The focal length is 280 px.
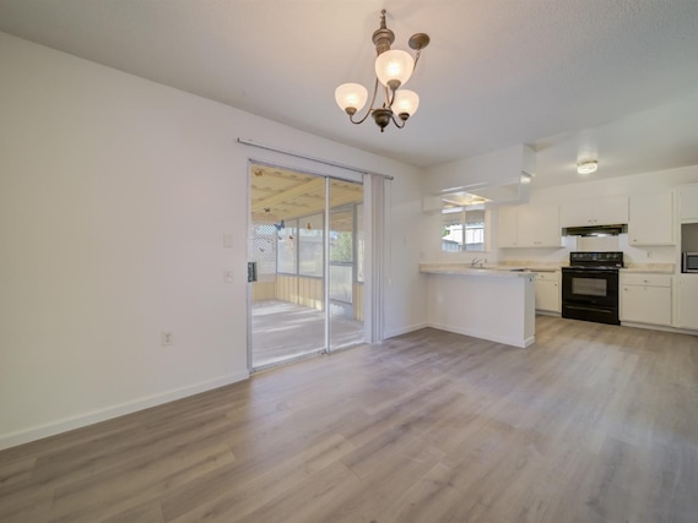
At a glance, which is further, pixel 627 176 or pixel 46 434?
pixel 627 176

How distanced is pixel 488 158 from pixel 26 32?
4.59m

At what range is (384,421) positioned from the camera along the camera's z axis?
2.14 meters

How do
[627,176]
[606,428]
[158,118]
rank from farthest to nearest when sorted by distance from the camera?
[627,176] → [158,118] → [606,428]

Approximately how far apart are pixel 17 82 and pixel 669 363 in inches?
258

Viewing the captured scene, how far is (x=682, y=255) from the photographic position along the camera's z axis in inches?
165

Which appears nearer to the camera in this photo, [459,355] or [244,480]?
[244,480]

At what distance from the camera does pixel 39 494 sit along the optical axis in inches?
62.6

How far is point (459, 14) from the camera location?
1636 mm

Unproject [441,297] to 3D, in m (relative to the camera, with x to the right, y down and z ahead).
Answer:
(1.61, 0.61, 4.75)

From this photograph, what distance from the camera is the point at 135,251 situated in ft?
7.87

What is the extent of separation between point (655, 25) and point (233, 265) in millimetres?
3636

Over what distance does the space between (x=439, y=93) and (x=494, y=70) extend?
0.47m

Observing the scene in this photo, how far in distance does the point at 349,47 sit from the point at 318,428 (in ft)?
9.00

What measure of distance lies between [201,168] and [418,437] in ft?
9.58

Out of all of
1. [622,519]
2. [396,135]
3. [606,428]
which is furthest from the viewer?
[396,135]

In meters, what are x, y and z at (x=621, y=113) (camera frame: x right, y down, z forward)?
(2.74, -1.49, 2.67)

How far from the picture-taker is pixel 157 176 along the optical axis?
2.49 m

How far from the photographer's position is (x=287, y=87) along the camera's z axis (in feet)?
8.06

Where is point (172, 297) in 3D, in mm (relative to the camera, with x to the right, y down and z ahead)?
(-1553, 315, 2560)

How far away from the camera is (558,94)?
242cm

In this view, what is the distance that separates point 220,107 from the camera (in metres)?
2.78

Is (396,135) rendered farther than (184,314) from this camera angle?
Yes
